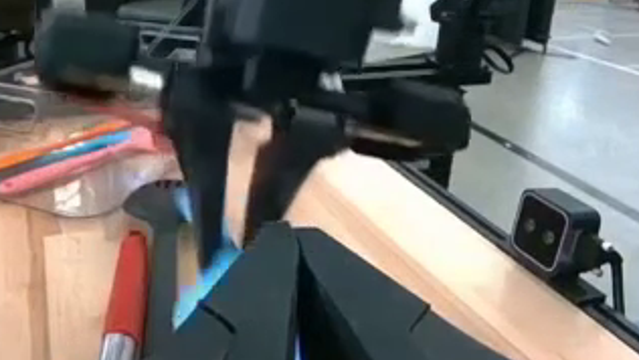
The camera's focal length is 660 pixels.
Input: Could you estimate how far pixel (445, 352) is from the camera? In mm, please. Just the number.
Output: 68
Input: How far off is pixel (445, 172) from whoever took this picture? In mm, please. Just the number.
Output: 955
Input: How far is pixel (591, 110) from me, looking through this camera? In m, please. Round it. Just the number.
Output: 3.37
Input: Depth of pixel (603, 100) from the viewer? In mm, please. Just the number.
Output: 3494
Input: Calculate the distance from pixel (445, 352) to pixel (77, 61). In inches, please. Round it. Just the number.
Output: 10
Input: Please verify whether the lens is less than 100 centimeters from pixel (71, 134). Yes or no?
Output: Yes.
